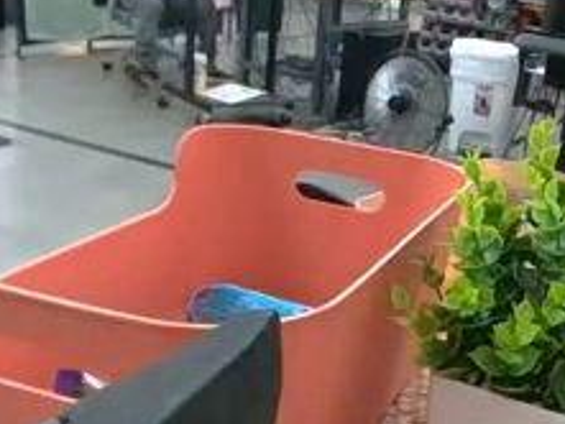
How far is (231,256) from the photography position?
53.1 cm

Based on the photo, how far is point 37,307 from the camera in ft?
0.982

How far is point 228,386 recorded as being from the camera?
8.8cm

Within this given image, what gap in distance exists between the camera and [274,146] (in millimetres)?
542

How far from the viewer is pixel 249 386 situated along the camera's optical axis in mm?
94

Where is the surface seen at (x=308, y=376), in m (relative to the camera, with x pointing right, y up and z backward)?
(0.010, -0.056, -0.286)

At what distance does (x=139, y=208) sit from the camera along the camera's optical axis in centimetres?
274.6

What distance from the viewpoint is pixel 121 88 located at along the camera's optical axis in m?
4.048

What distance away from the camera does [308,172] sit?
21.05 inches

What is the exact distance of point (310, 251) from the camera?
53.5 centimetres

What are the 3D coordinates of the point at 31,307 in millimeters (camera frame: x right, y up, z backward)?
(-81, -32, -300)

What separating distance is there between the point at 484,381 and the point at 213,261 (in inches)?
9.78

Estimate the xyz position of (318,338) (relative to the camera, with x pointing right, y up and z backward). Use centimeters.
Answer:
(1.3, -4.3, -28.7)
